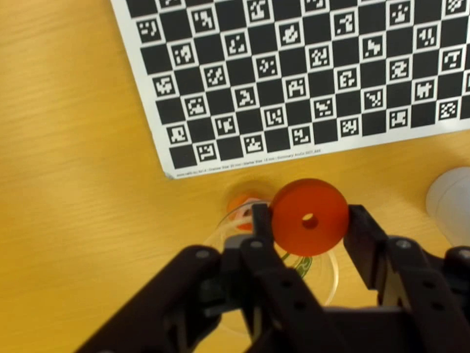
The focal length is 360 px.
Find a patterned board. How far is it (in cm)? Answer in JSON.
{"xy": [278, 80], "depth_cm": 27.7}
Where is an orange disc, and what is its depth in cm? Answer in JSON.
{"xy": [308, 205], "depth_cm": 15.9}
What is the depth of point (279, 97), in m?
0.283
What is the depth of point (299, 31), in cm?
26.2
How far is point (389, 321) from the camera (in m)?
0.092
